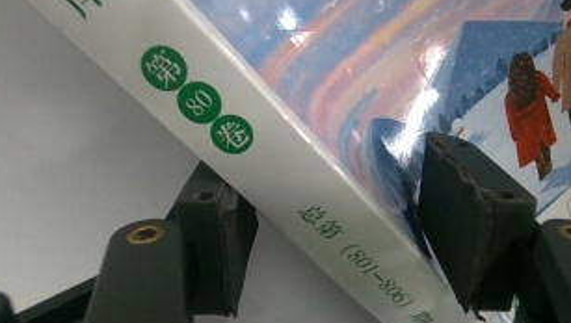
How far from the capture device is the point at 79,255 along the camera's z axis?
0.109 metres

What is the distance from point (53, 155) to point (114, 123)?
0.063 ft

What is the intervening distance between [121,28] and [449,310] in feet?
0.304

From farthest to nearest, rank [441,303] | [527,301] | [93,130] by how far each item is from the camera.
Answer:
[93,130] > [441,303] > [527,301]

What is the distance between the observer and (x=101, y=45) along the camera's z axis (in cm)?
7.6

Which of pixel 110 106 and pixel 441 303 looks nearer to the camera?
pixel 441 303

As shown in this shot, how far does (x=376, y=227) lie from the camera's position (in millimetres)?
86

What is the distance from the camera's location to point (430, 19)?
0.457 ft

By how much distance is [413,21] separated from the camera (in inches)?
5.35

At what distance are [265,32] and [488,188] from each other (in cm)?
6.7

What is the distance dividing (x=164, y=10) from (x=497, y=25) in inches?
5.21

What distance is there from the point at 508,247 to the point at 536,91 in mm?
111

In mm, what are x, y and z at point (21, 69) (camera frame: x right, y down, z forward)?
(-76, -27, 121)

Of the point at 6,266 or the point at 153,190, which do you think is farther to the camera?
the point at 153,190

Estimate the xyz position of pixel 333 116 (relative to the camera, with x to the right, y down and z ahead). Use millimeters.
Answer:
(14, -13, 115)

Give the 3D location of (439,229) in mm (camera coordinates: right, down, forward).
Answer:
(36, 16, 90)

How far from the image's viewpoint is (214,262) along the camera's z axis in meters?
0.080

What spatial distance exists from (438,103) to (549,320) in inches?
3.48

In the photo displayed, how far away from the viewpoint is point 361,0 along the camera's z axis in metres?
0.124

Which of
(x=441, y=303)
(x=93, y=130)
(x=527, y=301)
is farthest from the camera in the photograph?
(x=93, y=130)

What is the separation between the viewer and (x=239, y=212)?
0.285 ft

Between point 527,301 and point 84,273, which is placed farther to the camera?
point 84,273

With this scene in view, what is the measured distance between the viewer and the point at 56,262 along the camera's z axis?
0.347ft
